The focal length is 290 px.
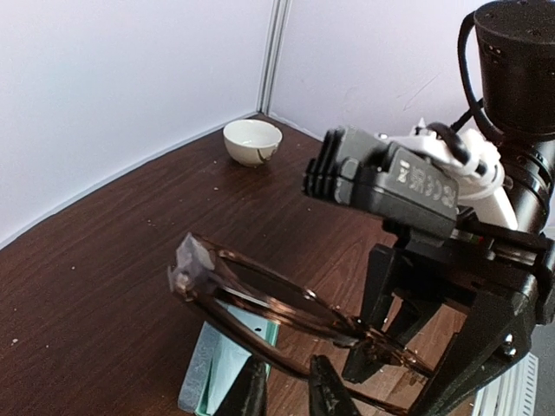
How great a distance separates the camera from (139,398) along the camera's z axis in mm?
248

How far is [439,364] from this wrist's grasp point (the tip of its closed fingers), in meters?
0.064

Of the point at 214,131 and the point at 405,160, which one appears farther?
the point at 214,131

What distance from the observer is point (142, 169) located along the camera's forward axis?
523mm

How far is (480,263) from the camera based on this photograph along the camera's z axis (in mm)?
103

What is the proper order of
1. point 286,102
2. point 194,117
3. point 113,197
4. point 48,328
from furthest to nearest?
1. point 286,102
2. point 194,117
3. point 113,197
4. point 48,328

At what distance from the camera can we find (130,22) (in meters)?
0.373

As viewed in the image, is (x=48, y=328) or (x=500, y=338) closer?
(x=500, y=338)

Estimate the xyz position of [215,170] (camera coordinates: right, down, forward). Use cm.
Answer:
(-13.7, -9.1, 55.9)

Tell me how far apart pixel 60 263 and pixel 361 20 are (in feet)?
2.505

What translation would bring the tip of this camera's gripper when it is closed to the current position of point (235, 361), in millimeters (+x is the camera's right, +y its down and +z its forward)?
(-57, 110, 205)

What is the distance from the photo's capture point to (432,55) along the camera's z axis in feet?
1.682

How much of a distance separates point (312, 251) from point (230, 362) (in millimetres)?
216

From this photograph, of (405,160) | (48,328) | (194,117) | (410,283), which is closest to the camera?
(405,160)

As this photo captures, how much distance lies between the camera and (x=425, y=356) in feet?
1.117

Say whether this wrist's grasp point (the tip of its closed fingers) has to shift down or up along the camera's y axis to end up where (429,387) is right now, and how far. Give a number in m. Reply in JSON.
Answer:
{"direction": "down", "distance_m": 0.019}

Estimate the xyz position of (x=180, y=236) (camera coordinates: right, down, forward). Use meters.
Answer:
(-0.159, 0.030, 0.424)

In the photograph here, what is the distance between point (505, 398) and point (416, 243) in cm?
39.7

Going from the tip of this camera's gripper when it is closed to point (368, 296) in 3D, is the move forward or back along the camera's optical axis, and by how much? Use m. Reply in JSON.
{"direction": "forward", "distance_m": 0.054}

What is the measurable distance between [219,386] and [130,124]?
483mm

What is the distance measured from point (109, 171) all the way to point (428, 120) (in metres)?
0.697

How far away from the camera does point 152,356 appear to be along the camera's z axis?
0.287 metres

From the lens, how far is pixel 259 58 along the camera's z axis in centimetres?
71.3

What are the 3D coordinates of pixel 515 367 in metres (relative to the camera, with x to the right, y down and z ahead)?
(0.374, 0.244, 0.329)

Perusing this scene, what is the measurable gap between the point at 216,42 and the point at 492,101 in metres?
0.612

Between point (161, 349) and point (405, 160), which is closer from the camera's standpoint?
point (405, 160)

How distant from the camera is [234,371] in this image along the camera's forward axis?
0.289 metres
